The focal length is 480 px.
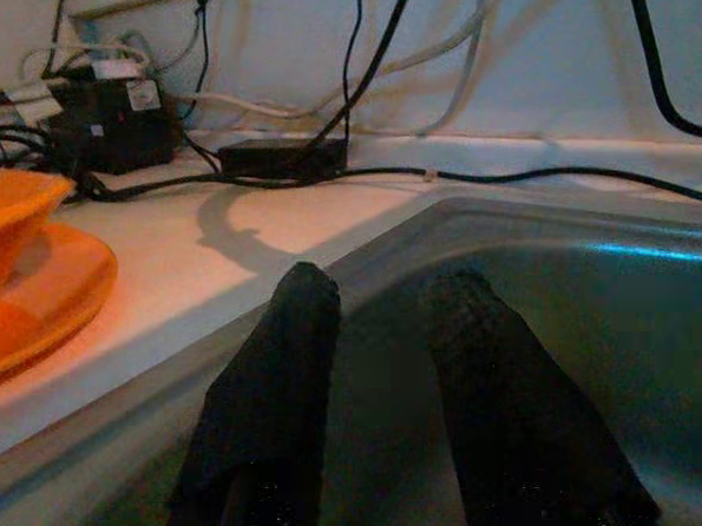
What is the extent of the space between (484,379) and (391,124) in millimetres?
412

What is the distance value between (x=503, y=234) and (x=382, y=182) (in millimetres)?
152

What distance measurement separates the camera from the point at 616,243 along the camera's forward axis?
0.282 m

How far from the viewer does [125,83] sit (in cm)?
55.8

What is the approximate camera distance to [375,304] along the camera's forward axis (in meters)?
0.257

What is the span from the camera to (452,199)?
0.367 m

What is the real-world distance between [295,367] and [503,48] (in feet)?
1.212

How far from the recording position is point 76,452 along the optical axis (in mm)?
159

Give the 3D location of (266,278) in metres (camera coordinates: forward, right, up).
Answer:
(0.272, -0.048, -0.009)

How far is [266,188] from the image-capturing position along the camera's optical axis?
17.87 inches

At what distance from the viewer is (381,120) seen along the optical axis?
18.09 inches

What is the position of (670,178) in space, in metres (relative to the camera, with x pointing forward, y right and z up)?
(0.326, 0.221, 0.058)

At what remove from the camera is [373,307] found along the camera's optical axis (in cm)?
25.6

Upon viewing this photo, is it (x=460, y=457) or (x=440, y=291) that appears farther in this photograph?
(x=440, y=291)

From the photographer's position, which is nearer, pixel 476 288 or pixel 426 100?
pixel 476 288

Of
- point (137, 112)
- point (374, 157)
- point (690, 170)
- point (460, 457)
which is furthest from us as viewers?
point (137, 112)

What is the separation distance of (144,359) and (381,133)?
331 mm

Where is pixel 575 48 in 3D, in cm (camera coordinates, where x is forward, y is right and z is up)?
(33.7, 16.2, 15.4)

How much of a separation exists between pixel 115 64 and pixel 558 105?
1.640 ft

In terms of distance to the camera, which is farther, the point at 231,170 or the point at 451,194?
the point at 231,170

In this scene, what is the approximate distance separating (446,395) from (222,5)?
1.821 feet

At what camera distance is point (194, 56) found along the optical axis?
0.569 metres

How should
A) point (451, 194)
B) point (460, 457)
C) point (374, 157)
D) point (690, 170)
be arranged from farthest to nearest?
point (374, 157), point (451, 194), point (690, 170), point (460, 457)
